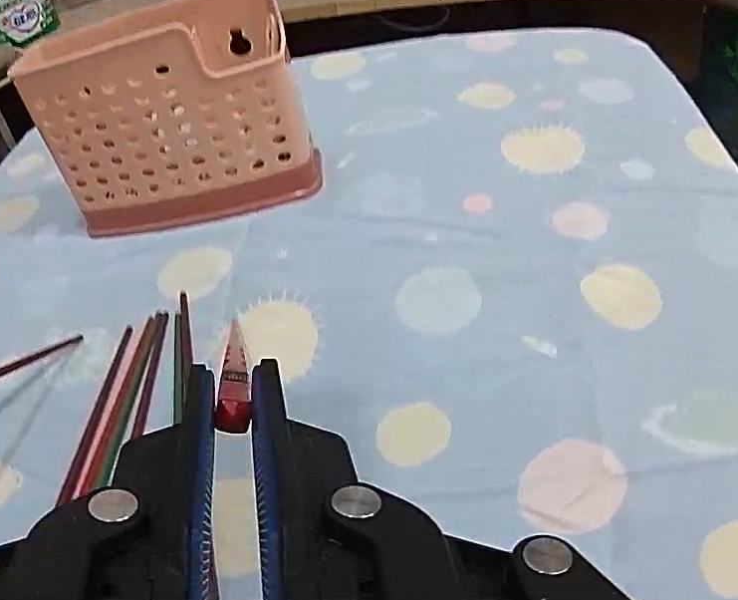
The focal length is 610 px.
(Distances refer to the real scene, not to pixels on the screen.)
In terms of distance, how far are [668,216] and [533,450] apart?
18.5 cm

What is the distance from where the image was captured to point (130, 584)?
0.215 ft

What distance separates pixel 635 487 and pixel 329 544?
0.219 m

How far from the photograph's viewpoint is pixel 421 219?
1.273ft

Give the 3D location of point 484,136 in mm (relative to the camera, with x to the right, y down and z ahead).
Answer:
(90, -119, 447)

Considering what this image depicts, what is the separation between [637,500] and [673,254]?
0.513 feet

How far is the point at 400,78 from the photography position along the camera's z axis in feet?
1.746

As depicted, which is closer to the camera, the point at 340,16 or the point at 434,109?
the point at 434,109

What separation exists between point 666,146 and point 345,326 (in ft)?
0.894

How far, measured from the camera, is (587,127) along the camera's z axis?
0.434 m

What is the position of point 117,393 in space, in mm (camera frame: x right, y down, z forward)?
(-141, 56, 329)

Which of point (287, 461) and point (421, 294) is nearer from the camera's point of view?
point (287, 461)

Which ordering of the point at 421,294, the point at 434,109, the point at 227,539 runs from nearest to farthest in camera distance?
1. the point at 227,539
2. the point at 421,294
3. the point at 434,109

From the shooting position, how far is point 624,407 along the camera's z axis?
10.82 inches

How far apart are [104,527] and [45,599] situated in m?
0.014

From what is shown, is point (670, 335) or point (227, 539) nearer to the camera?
point (227, 539)

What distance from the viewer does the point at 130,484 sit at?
0.083 meters

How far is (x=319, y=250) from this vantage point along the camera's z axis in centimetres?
38.3

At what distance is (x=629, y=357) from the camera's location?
0.293 m

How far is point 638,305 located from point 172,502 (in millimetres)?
292

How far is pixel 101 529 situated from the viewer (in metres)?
0.068

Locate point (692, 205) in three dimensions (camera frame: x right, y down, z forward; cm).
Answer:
(21.4, -5.3, 35.9)

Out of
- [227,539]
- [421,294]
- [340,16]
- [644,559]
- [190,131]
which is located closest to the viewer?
[644,559]
